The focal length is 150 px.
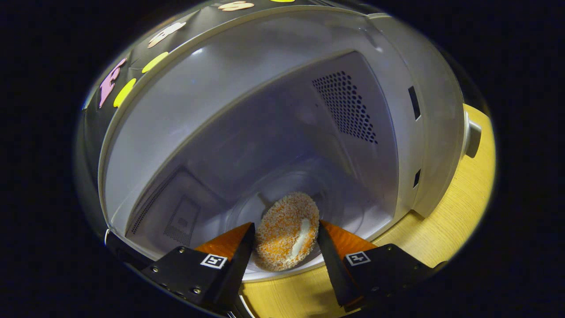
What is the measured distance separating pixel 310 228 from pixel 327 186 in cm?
12.0

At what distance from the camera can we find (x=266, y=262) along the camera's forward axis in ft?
0.329

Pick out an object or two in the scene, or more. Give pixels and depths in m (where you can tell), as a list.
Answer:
- pastry [287,230]: 0.116 m
- microwave [247,88]
- glass tray [344,198]

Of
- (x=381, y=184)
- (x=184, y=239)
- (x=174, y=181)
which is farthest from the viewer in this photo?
(x=174, y=181)

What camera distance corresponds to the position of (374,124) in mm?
72

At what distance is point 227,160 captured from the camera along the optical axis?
0.304 meters

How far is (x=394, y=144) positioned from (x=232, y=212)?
31.8 centimetres

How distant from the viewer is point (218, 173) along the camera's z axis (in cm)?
30.8

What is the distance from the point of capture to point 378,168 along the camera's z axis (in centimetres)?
10.0

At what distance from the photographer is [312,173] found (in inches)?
10.60

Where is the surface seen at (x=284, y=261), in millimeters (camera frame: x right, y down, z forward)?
(2, 101, 98)

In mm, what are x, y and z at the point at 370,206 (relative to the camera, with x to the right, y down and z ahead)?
(112, 65, 149)

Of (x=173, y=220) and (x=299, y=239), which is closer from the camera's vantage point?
(x=299, y=239)

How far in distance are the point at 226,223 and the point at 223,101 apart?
27.9 centimetres

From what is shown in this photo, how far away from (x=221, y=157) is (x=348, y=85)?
0.291m

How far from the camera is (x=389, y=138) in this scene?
0.216 ft

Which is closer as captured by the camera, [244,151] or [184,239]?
[184,239]

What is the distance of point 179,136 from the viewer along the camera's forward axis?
236mm
